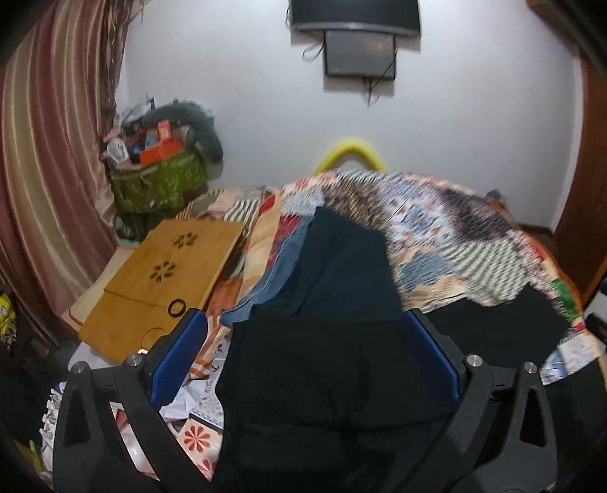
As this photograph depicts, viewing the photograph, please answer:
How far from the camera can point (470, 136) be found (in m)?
1.138

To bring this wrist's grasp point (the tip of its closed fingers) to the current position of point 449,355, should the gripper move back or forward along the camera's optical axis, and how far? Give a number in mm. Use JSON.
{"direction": "back", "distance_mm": 60}

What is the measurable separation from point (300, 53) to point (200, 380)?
152.3cm

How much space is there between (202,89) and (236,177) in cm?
69.2

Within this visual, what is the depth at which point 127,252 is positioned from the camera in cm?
83.4

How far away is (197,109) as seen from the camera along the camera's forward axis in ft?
3.748

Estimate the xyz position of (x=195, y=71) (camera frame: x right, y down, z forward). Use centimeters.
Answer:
(-71.6, -114.2, 109.0)

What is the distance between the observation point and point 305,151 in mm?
1396

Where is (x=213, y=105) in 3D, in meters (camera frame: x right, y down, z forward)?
(-0.595, -0.911, 1.242)

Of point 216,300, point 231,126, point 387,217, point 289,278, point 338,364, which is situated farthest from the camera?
point 231,126

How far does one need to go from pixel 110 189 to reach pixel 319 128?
144.6 cm

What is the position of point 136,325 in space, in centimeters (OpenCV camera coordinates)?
(-36.1, 17.4, 38.3)

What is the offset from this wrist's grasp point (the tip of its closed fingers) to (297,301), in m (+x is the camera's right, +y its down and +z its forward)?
(-0.011, 0.057, 0.241)

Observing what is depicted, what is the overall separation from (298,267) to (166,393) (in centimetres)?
36.8

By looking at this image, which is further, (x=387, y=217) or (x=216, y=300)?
(x=387, y=217)

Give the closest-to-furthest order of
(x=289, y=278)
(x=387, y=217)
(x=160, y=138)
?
(x=289, y=278), (x=387, y=217), (x=160, y=138)

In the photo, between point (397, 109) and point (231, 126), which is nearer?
point (397, 109)

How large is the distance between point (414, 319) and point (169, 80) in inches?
73.04

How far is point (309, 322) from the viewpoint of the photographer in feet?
1.132

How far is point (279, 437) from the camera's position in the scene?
7.60 inches

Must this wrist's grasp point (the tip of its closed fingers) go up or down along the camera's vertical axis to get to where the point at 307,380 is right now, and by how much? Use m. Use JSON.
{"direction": "down", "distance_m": 0.133}

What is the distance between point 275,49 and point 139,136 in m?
1.022

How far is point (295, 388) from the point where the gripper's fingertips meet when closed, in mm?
182

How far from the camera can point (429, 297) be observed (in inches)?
13.75

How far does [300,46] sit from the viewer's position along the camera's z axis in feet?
3.238

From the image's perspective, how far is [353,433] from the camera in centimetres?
18.0

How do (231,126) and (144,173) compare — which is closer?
(144,173)
